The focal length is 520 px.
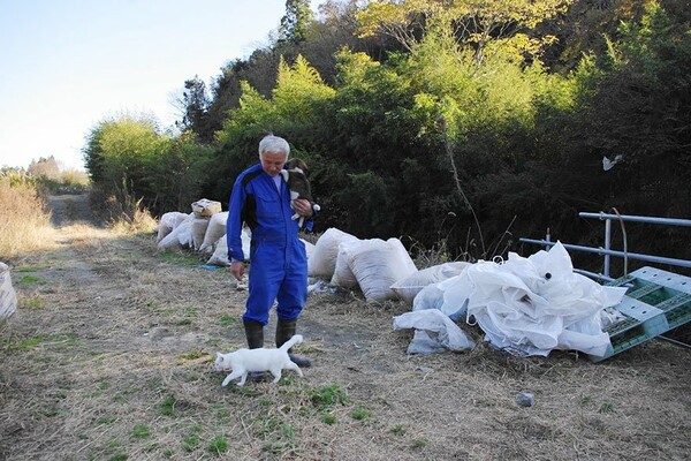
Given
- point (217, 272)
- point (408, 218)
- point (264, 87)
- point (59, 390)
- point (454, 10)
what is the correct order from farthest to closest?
point (264, 87), point (454, 10), point (408, 218), point (217, 272), point (59, 390)

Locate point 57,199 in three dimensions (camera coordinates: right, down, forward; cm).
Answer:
(-1193, -126, 2161)

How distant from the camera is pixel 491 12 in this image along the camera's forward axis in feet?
46.9

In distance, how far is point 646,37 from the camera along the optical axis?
7141 millimetres

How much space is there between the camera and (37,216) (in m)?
11.6

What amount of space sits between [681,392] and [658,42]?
5087 mm

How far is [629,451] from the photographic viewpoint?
212 centimetres

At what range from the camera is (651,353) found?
3.26 m

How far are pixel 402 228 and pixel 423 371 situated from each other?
7453 millimetres

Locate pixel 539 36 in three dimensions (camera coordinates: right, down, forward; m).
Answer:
(6.09, -6.09, 16.39)

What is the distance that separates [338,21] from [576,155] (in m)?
19.0

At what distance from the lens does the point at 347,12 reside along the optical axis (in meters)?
24.4

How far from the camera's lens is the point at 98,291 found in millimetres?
5559

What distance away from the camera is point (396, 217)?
10.4m

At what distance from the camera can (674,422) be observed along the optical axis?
234 centimetres

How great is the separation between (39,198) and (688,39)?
1489 centimetres

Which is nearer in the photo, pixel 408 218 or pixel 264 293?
pixel 264 293

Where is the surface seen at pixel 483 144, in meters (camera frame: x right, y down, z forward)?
(2.49, -1.55, 9.44)

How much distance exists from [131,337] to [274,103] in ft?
39.1

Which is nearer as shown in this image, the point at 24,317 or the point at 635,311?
the point at 635,311

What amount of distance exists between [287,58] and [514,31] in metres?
12.9

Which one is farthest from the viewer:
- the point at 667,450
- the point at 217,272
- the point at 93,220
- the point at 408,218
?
the point at 93,220

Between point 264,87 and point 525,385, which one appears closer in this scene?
point 525,385
